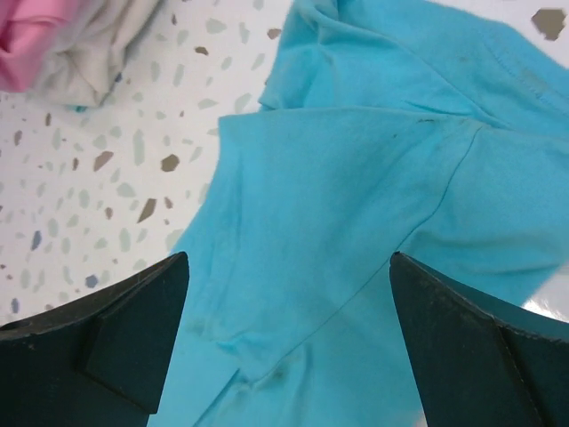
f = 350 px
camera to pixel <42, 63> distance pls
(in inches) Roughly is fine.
11 in or so.
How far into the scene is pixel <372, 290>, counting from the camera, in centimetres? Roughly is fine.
The camera is 22 cm from pixel <372, 290>.
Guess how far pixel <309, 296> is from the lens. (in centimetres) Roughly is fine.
Looks like 24 cm.
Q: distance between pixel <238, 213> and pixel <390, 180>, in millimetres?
It's about 111 mm.
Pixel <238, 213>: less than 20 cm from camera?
no
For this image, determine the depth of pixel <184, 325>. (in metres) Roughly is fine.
0.28 m from the camera.
